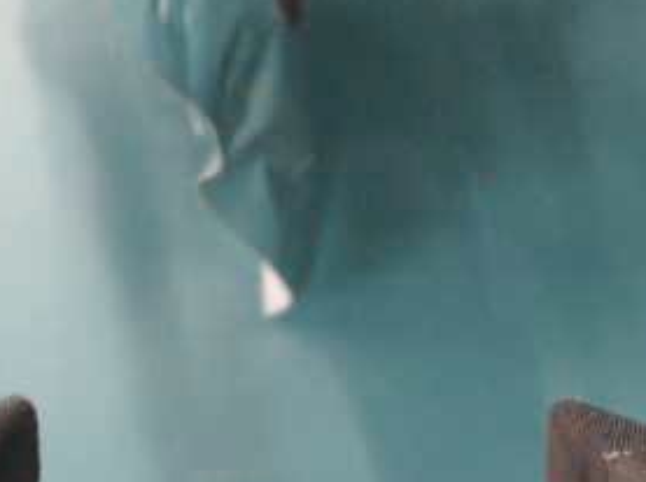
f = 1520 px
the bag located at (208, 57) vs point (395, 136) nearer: the bag located at (208, 57)
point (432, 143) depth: 0.38 m
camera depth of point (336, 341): 0.37 m
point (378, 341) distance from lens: 0.37 m
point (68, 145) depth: 0.39 m
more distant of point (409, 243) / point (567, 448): point (409, 243)
